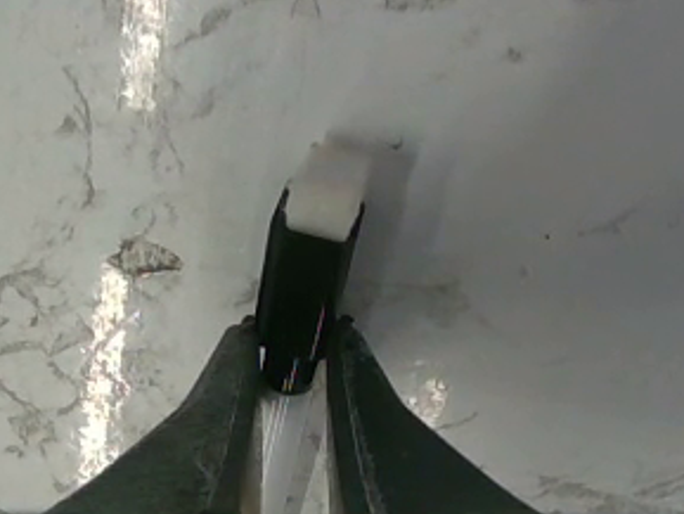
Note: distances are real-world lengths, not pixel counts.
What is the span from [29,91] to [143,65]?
0.069 ft

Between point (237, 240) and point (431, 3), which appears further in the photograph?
point (237, 240)

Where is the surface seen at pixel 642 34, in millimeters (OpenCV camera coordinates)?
(37, -28, 114)

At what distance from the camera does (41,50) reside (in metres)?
0.14

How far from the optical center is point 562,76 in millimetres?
120

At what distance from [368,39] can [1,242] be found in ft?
0.26

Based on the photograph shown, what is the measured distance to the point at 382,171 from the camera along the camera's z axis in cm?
13.4

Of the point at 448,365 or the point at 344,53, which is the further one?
the point at 448,365

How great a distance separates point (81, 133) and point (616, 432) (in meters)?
0.10

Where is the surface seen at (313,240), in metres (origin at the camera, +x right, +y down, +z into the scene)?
(-0.004, -0.003, 0.134)

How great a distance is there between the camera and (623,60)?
11.7 cm

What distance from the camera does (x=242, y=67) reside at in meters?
0.13

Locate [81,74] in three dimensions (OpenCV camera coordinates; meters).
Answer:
(-0.039, -0.028, 0.137)

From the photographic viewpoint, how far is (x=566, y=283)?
0.14 m

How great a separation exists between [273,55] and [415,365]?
5.6 centimetres

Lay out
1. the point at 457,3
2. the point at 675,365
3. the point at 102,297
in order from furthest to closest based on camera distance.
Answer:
the point at 102,297
the point at 675,365
the point at 457,3

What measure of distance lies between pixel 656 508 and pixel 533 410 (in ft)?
0.09

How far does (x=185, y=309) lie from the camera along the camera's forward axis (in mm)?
157

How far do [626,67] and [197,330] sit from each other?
0.08 meters

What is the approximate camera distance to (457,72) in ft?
0.40

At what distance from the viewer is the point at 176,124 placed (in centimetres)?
13.8

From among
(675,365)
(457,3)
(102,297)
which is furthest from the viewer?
(102,297)

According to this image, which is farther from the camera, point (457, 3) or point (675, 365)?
point (675, 365)
